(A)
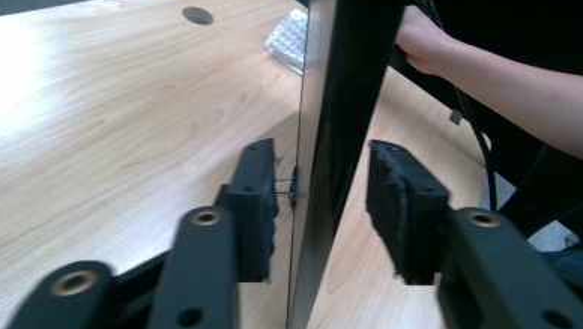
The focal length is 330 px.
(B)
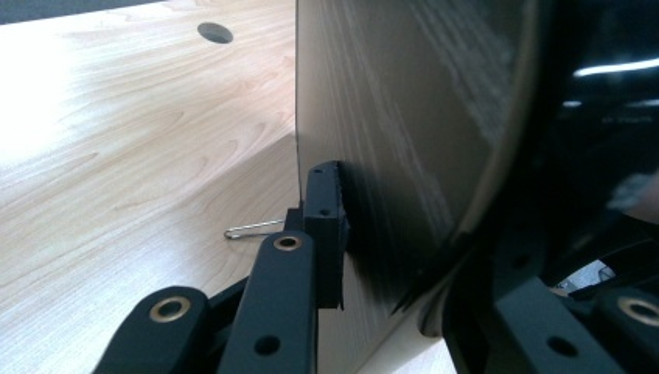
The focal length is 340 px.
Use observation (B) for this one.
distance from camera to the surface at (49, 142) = 11 inches
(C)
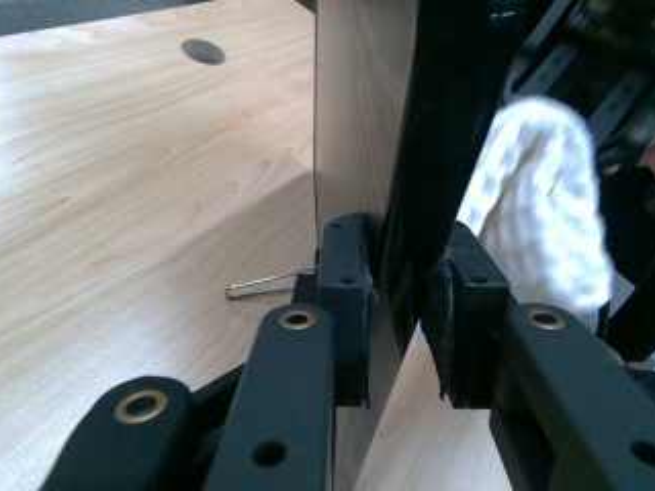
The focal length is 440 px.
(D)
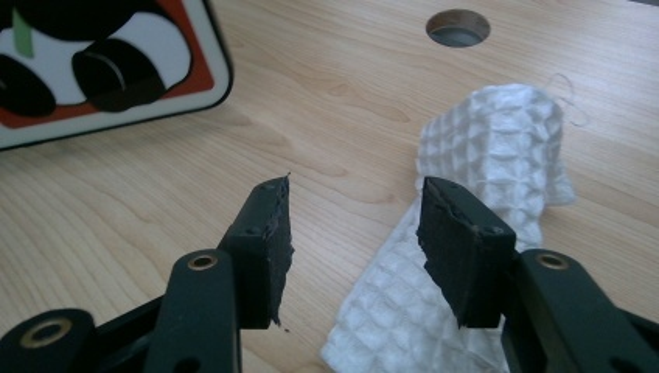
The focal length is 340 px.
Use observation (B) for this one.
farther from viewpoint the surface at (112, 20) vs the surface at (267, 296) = the surface at (112, 20)
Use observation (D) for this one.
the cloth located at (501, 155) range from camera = 5 inches
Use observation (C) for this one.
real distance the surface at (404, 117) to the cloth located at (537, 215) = 3 inches
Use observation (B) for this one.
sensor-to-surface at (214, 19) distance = 20 inches
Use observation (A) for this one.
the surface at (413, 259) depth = 3 inches
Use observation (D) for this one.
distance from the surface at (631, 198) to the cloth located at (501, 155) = 4 inches
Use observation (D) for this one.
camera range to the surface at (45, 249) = 8 inches
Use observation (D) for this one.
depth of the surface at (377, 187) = 8 inches
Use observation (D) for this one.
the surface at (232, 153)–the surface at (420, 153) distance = 5 inches
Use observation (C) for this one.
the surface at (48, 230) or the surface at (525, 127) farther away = the surface at (48, 230)
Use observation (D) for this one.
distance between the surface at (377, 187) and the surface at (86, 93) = 8 inches
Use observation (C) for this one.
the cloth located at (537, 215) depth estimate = 5 inches
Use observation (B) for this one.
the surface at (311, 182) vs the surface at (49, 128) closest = the surface at (311, 182)
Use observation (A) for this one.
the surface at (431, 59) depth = 19 inches
